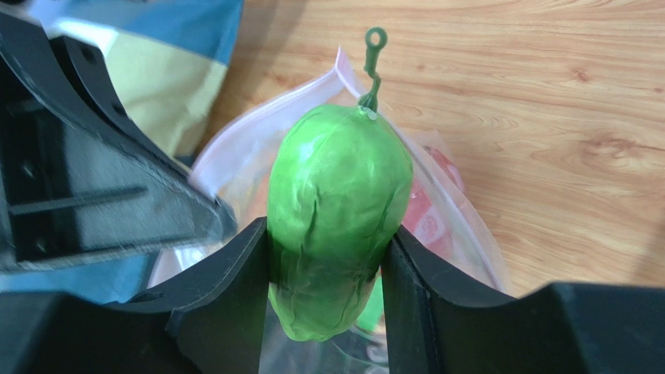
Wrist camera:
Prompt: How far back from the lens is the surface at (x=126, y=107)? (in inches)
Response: The depth is 17.1 in.

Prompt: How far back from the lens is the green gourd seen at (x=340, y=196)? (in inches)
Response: The depth is 4.1 in.

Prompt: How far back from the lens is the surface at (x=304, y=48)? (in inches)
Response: The depth is 18.8 in.

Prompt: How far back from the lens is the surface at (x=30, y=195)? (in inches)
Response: The depth is 5.4 in.

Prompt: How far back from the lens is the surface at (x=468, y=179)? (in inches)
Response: The depth is 14.3 in.

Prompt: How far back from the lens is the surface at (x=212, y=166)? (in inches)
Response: The depth is 5.7 in.

